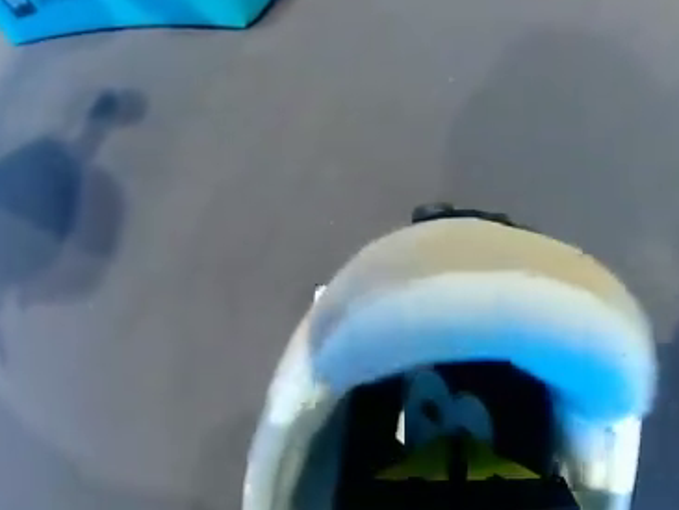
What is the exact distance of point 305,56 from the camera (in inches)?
7.43

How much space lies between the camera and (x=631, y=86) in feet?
0.534

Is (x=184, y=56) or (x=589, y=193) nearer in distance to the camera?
(x=589, y=193)

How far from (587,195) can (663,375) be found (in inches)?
3.75

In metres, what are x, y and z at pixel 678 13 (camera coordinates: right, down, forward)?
(0.235, -0.205, 0.174)

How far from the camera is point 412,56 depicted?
0.180 meters

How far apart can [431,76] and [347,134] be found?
0.168ft

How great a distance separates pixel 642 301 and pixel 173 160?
239 millimetres

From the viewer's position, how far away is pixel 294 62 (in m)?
0.189

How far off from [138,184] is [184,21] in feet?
0.358

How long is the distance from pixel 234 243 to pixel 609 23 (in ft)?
0.835

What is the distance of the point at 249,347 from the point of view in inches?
6.25

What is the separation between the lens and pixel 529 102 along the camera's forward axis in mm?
167

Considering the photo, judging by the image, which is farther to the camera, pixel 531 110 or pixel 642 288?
pixel 531 110

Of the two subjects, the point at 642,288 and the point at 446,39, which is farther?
the point at 446,39

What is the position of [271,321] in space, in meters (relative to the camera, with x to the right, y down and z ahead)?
(-0.029, 0.027, 0.160)

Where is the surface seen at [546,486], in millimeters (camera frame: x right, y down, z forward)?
(41, 50, 64)

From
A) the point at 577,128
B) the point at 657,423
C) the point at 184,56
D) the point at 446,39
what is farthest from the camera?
the point at 184,56

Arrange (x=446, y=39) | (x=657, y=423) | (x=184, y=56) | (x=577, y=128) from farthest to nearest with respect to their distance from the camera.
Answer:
(x=184, y=56), (x=446, y=39), (x=577, y=128), (x=657, y=423)

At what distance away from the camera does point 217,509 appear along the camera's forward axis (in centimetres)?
14.6

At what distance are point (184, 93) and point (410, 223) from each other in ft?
0.484

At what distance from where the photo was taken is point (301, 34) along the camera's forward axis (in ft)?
0.635

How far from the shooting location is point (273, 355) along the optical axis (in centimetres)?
15.7
